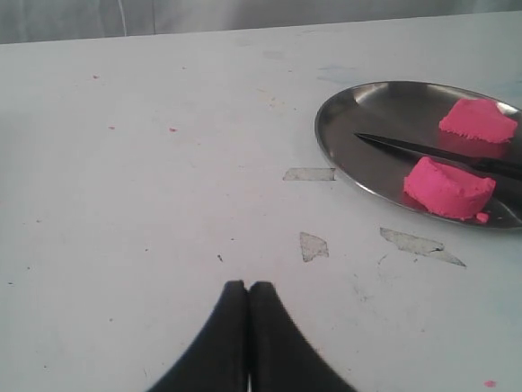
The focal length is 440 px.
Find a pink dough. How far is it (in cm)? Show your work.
Pixel: (448, 191)
Edge pixels: (438, 214), (454, 167)
Size in pixels = √((454 − 438)² + (214 − 167)²) = 50 px
True size ≈ 4.5 cm
Depth = focal length × true size ÷ size in pixels = 440 × 4.5 ÷ 50 = 39.6 cm
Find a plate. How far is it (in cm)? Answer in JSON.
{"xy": [401, 110], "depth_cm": 51.2}
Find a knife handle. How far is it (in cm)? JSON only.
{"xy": [517, 171], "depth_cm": 40.0}
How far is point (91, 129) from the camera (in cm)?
46.6
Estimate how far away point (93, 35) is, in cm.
74.3
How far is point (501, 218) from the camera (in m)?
0.38
